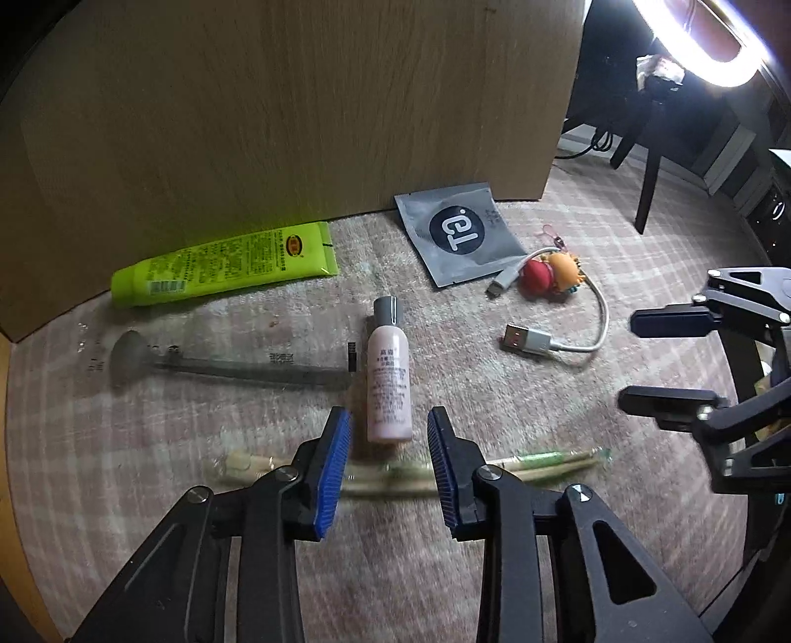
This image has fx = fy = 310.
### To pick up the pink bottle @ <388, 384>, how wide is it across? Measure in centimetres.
1.9 centimetres

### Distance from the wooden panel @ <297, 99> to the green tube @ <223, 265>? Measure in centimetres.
10.3 centimetres

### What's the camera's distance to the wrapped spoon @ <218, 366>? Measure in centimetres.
13.9 centimetres

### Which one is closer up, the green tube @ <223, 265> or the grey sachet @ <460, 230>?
the green tube

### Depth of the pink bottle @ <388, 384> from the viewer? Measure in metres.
0.130 metres

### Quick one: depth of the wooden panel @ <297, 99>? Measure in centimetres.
11.7 centimetres

